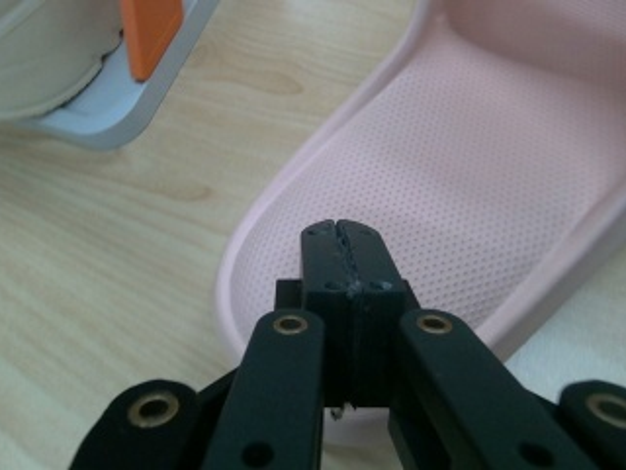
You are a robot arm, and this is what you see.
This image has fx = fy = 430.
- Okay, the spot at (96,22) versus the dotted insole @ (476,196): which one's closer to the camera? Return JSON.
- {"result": "dotted insole @ (476,196)"}
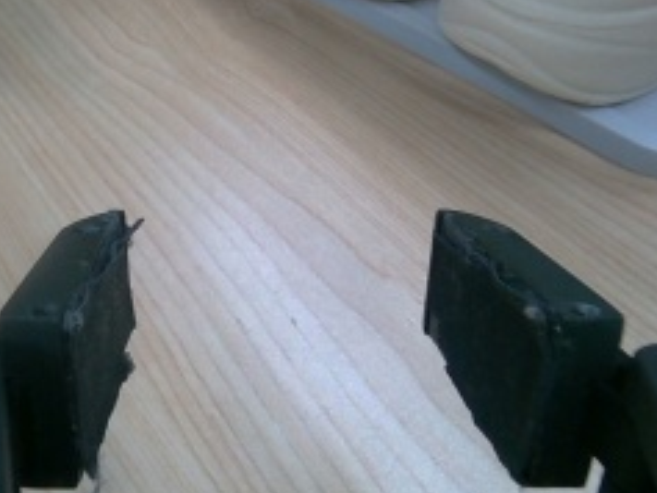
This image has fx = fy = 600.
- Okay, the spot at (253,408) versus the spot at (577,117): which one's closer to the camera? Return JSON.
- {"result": "spot at (253,408)"}
